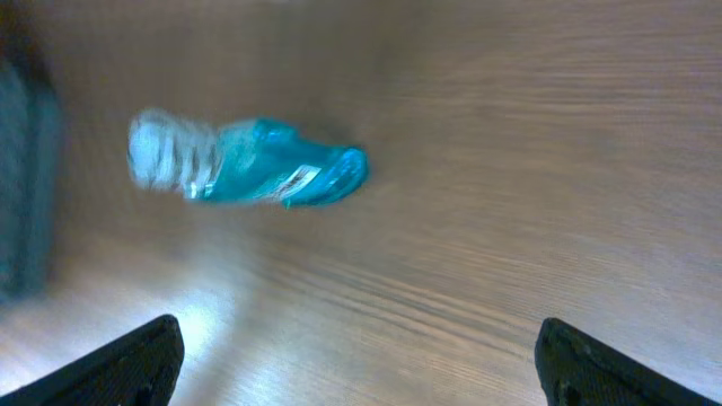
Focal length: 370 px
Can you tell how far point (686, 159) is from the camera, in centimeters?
about 22.0 cm
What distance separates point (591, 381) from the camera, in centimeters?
about 7.3 cm
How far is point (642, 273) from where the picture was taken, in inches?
about 9.0 in
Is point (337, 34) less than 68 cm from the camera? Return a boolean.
true
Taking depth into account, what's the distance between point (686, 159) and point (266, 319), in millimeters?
about 351 mm
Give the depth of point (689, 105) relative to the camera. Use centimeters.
about 22.0 cm
